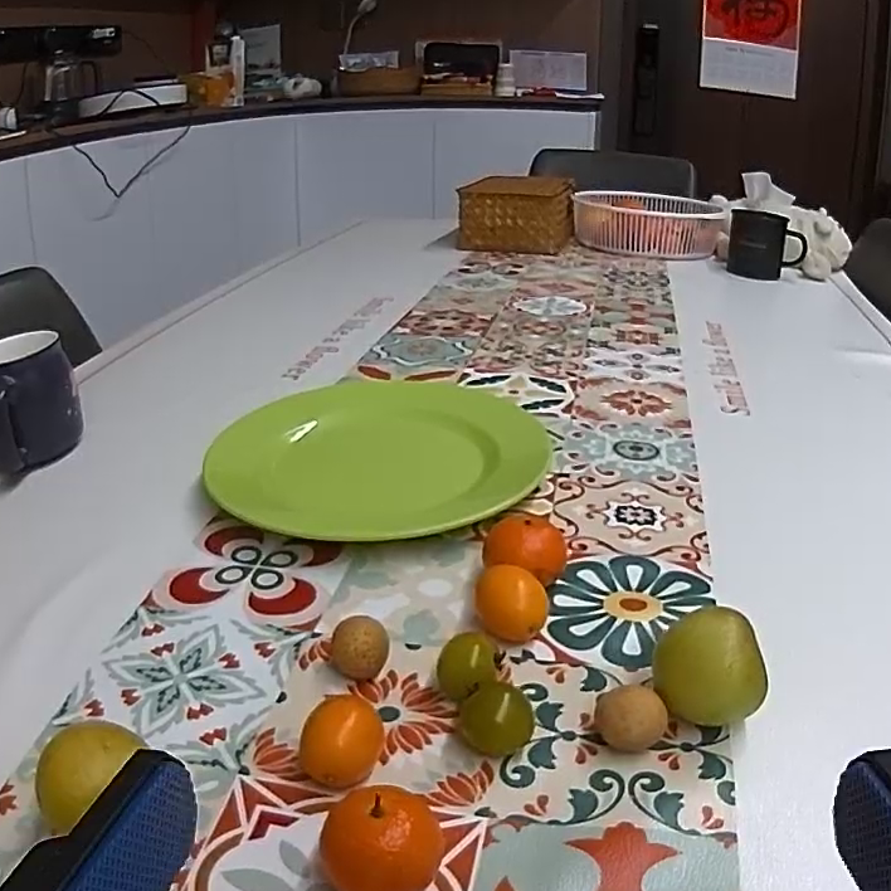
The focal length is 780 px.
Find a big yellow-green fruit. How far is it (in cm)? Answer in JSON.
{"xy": [81, 769], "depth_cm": 22.0}
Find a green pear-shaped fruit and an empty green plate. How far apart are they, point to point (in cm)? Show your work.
Green pear-shaped fruit: at (710, 666), depth ≈ 28.7 cm
Empty green plate: at (376, 461), depth ≈ 49.9 cm
Difference in the image plane ≈ 19.0 cm
Depth difference = 49.9 - 28.7 = 21.2 cm
Distance = √(difference in the image plane² + depth difference²) = √(19.0² + 21.2²) = 28.5 cm
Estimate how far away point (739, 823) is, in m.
0.267
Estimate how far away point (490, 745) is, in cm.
28.6
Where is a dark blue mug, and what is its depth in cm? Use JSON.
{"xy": [24, 402], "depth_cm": 46.8}
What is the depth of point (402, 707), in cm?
31.8
